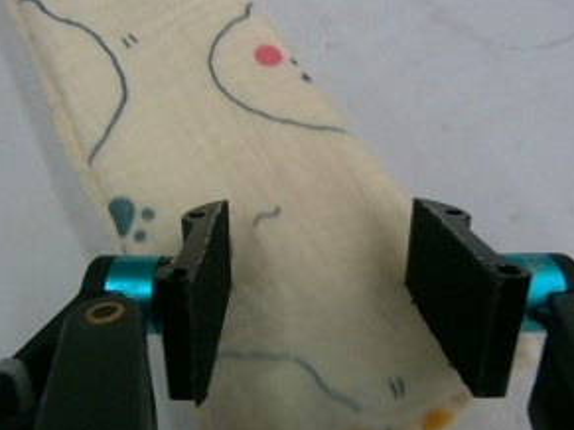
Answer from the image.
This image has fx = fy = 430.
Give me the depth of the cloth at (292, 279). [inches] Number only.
3.8

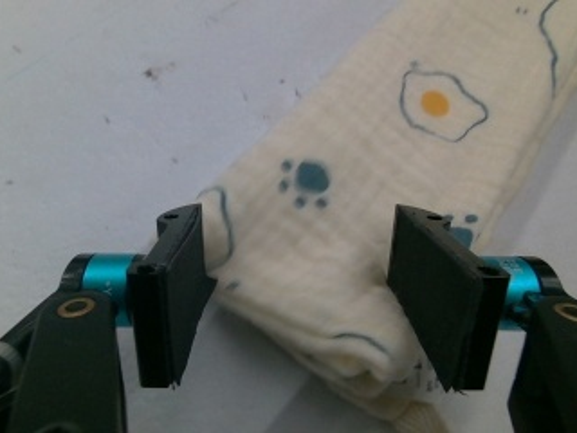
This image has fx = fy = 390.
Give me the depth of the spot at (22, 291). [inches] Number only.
4.2

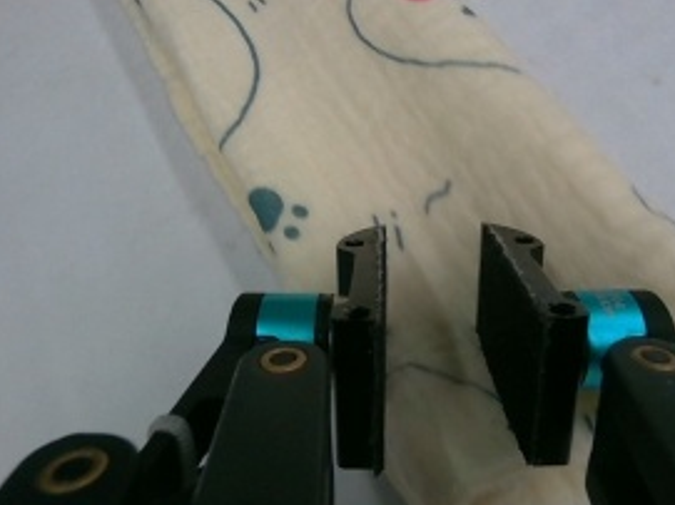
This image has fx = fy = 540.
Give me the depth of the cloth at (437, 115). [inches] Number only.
5.3

